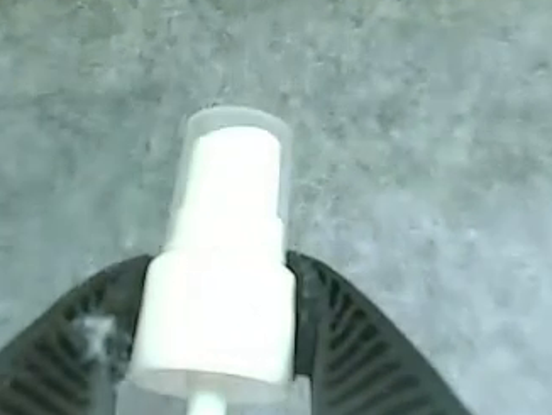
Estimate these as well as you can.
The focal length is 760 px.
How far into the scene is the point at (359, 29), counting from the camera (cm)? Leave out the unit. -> 17.2
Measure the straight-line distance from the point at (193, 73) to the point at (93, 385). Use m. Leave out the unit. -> 0.086
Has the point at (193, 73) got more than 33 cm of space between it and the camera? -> no
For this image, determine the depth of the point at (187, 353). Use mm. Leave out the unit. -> 109
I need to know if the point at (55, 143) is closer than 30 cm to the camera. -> yes
